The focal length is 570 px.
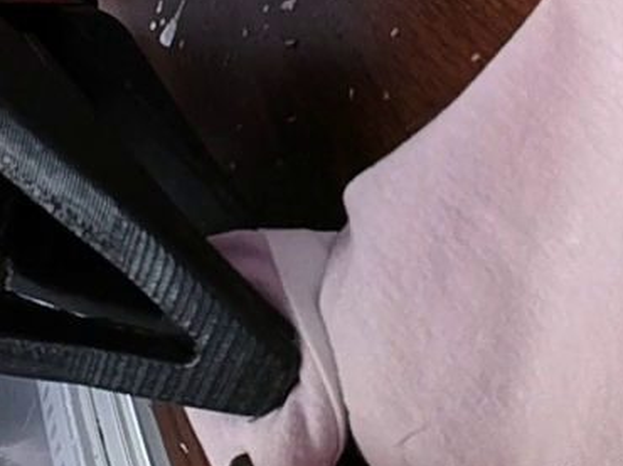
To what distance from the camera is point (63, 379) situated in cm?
9.3

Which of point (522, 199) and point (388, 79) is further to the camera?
point (388, 79)

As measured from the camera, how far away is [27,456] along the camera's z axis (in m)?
0.329

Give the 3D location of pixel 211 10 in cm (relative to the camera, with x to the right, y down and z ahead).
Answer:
(-2.9, -6.5, 15.7)

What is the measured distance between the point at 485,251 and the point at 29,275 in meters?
0.081

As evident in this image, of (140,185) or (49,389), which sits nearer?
(140,185)

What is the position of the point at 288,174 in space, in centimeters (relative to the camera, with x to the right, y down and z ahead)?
(-0.5, -1.3, 12.4)

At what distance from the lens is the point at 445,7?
0.297 ft

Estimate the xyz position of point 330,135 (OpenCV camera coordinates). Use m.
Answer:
(0.004, -0.019, 0.113)

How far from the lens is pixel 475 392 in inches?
2.82

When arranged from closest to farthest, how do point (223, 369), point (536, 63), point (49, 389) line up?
point (536, 63) < point (223, 369) < point (49, 389)

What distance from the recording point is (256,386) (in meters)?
0.088

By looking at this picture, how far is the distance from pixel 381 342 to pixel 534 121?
38 millimetres

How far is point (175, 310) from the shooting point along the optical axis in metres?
0.084

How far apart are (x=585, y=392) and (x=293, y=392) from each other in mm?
46

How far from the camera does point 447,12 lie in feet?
0.295

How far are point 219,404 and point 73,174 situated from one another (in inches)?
1.71

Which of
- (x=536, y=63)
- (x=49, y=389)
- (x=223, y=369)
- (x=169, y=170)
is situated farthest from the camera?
(x=49, y=389)

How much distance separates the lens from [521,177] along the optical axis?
0.069m

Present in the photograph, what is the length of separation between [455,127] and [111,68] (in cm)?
7.5

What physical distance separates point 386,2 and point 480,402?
0.239 ft

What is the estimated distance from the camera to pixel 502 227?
2.76 inches

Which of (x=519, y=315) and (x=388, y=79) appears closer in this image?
(x=519, y=315)
